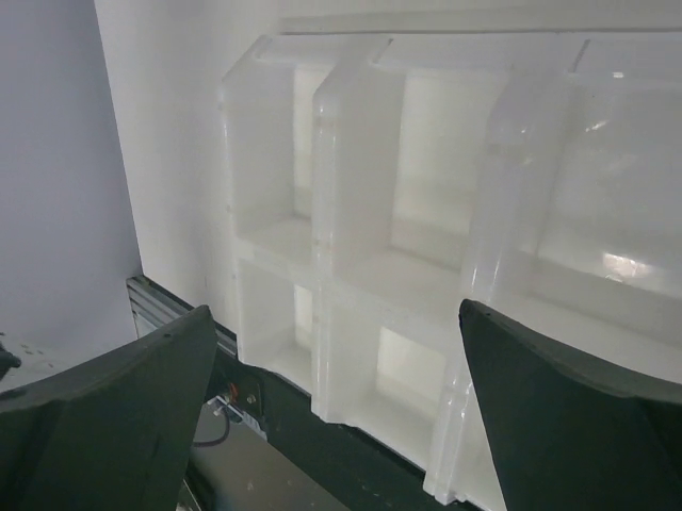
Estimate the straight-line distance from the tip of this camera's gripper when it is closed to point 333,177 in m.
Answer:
0.156

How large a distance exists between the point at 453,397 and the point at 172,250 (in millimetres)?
522

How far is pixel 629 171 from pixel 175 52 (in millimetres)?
484

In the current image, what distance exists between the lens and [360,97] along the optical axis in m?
0.280

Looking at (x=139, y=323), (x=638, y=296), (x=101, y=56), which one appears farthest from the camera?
(x=139, y=323)

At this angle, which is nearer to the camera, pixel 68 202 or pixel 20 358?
pixel 20 358

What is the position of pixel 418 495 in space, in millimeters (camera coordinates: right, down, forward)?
(82, 254, 446)

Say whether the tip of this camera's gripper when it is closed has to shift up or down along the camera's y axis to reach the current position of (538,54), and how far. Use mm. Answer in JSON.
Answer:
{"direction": "up", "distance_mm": 127}

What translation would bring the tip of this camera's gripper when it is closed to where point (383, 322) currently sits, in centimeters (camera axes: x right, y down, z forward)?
(3.1, 2.6, 14.7)

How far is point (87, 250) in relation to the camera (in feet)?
2.449

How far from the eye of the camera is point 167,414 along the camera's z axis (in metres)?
0.106

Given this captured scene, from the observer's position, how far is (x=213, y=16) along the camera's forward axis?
16.83 inches

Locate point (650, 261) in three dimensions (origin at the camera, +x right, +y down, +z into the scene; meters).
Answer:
(0.183, 0.000, 0.244)

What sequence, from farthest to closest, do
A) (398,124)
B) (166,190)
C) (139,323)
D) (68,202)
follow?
(139,323) → (68,202) → (166,190) → (398,124)

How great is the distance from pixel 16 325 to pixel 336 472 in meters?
0.585

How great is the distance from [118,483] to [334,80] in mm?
256

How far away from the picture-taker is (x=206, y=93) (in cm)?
47.4

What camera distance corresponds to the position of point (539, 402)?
0.299 ft

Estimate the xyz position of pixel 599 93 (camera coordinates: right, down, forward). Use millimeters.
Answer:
(147, -96, 235)

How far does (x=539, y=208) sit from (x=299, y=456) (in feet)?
1.590

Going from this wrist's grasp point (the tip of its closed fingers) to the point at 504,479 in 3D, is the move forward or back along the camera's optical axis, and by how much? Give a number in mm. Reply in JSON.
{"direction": "back", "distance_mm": 36}

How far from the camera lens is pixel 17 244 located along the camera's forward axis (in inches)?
25.89

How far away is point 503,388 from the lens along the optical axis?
0.112m

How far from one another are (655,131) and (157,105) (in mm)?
551

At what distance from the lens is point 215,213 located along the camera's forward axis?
0.539 meters

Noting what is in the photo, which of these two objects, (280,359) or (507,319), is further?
(280,359)

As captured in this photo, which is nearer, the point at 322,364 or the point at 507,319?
the point at 507,319
